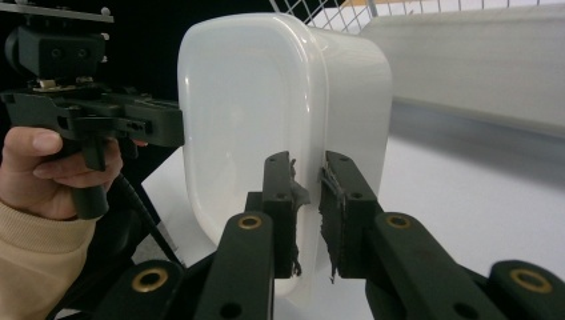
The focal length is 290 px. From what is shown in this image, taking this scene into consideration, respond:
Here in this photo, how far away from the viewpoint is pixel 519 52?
27.3 centimetres

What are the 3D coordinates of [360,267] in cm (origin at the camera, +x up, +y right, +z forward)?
(-3.0, 2.2, 7.9)

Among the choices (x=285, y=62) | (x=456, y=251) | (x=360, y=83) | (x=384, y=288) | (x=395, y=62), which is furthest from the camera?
(x=395, y=62)

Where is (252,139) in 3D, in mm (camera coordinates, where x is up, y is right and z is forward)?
(11, -16, 162)

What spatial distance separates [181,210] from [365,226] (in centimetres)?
37.4

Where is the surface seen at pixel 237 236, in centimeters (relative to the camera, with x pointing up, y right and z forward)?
(-1.7, -1.0, 6.5)

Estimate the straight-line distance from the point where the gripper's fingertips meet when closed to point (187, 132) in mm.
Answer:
118

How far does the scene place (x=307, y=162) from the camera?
4.07 inches

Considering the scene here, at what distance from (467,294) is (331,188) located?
47mm

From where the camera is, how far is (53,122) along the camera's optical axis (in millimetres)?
187

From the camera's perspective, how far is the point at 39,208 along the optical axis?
26.0 cm

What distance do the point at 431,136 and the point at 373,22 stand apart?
24.5 centimetres

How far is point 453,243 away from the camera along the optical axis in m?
0.215

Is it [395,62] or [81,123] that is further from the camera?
[395,62]

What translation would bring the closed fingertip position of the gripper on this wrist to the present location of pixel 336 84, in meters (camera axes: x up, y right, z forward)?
(0.037, 0.014, 0.007)

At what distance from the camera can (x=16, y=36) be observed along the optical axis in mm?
203

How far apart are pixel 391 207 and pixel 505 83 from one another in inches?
6.01

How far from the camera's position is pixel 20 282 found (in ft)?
0.894

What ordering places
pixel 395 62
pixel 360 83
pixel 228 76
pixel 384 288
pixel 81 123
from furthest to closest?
pixel 395 62 > pixel 81 123 > pixel 228 76 > pixel 360 83 > pixel 384 288

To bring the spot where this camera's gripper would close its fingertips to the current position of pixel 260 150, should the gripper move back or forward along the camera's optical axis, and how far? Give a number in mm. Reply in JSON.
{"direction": "forward", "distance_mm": 49}

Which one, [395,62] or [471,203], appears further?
[395,62]

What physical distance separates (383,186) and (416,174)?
31 millimetres

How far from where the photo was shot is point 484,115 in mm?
253

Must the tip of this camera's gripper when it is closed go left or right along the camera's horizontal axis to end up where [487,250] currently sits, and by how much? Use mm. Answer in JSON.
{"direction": "right", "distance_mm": 136}

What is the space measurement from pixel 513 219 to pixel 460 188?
4.2cm

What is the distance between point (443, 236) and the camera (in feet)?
0.729

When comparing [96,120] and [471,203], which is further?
[471,203]
